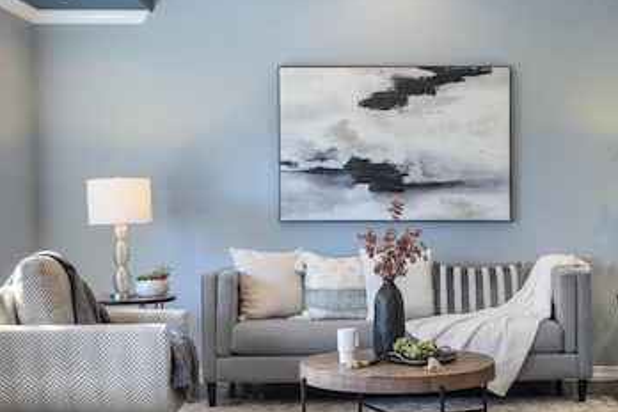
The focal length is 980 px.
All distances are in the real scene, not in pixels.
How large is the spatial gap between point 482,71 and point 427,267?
1.39 m

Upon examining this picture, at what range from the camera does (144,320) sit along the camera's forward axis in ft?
17.1

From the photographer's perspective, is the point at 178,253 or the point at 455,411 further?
the point at 178,253

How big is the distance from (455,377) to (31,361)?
1918 mm

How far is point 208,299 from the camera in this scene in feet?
19.0

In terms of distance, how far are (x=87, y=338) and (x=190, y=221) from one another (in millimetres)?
2254

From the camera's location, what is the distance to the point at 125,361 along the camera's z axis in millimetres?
4512

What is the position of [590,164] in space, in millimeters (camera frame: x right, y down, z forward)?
(1897, -283, 6485)

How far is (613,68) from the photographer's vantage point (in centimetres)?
649

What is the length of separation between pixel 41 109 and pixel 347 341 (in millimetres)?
3194

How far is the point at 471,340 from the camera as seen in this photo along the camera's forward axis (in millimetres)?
5537

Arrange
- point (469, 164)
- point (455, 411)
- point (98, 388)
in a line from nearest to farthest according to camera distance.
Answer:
point (98, 388), point (455, 411), point (469, 164)

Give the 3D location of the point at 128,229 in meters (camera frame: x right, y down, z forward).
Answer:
(-1.21, 0.16, 6.73)

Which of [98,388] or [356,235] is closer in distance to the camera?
[98,388]

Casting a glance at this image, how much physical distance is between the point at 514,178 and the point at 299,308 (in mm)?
1717

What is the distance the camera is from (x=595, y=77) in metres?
6.50

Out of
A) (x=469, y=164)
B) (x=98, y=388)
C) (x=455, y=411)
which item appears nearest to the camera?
(x=98, y=388)

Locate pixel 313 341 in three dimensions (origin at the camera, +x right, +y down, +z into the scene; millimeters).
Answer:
(27, 786, 5671)

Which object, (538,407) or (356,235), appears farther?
(356,235)

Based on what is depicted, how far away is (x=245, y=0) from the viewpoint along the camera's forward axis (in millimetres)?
6693

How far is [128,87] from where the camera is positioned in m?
6.74

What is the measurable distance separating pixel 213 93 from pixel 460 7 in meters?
1.76

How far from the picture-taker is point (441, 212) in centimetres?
650
